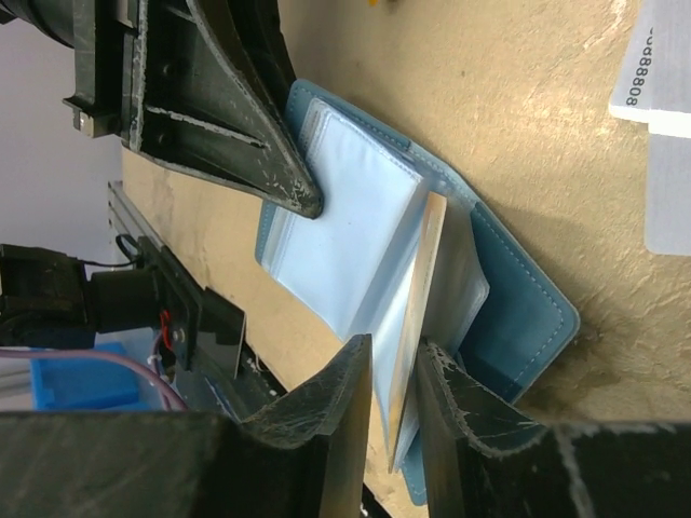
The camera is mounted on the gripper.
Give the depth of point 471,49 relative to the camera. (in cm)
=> Maybe 16.5cm.
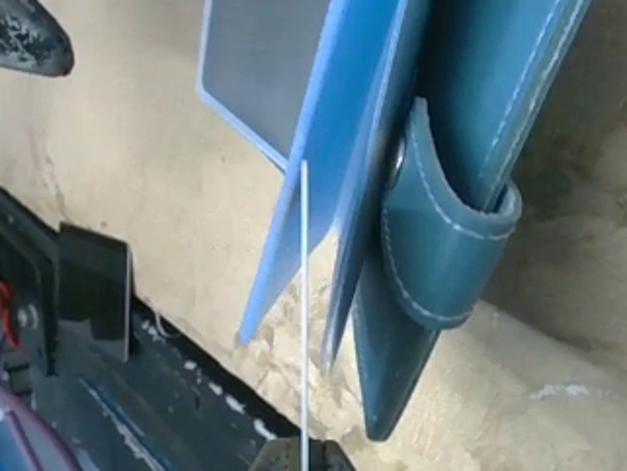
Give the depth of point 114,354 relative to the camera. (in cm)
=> Maybe 39.1cm.
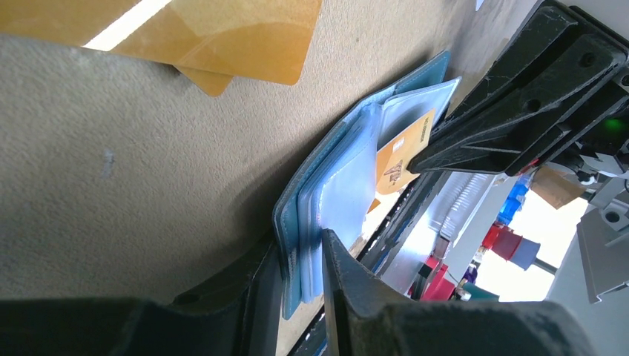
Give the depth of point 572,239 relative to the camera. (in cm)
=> Maybe 253.4cm.
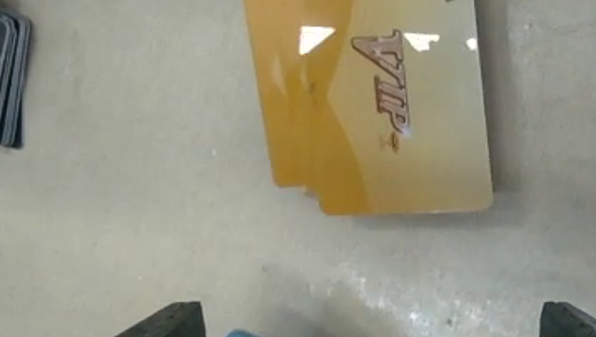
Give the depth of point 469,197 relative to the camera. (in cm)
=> Maybe 19.1cm.
